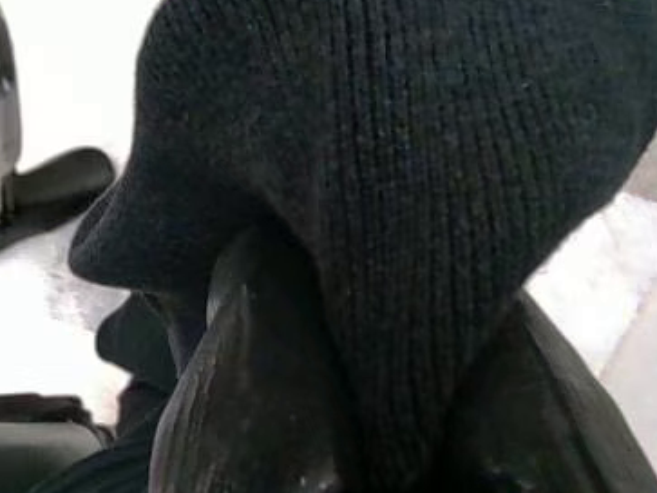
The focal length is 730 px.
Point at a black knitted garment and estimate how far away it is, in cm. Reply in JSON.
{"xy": [413, 67], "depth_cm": 5.8}
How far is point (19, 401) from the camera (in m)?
0.37
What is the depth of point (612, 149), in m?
0.06
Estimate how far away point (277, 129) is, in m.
0.07
